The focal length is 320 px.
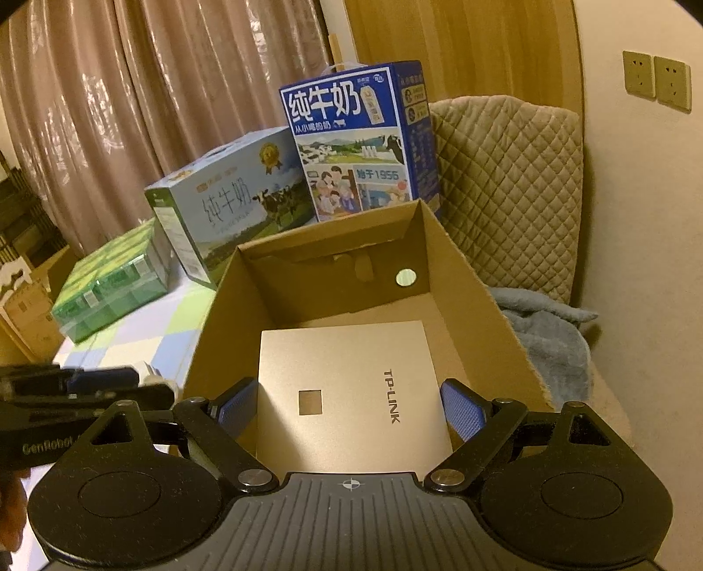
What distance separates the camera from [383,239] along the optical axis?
35.4 centimetres

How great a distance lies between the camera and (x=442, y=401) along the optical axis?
0.430 feet

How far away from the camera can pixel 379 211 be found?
0.34 m

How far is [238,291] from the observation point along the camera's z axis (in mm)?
330

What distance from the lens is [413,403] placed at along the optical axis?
13.2cm

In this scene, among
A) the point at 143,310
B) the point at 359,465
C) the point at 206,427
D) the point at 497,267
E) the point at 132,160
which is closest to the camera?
the point at 206,427

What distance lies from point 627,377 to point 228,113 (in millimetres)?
1673

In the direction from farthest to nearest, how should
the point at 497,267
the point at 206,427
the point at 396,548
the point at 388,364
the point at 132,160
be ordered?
1. the point at 132,160
2. the point at 497,267
3. the point at 388,364
4. the point at 206,427
5. the point at 396,548

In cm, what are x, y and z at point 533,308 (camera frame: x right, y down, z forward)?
(40.5, 0.9, 64.7)

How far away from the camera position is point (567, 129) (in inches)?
19.10

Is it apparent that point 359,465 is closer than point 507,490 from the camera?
No

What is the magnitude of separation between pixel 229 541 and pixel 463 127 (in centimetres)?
63.4

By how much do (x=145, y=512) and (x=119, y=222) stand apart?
190.8 centimetres

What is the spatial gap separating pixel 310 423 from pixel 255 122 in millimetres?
1433

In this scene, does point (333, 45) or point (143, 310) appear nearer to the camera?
point (143, 310)

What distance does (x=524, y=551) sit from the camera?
0.115 ft

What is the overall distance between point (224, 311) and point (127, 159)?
1525mm

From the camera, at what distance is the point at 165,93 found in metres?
1.06

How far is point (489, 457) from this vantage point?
0.208 ft

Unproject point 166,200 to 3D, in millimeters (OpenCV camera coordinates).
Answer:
(-283, -161, 435)

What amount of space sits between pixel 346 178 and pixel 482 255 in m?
0.33

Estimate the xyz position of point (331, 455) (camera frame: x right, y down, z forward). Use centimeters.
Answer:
(-0.7, 5.8, 11.8)

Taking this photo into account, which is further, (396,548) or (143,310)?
(143,310)
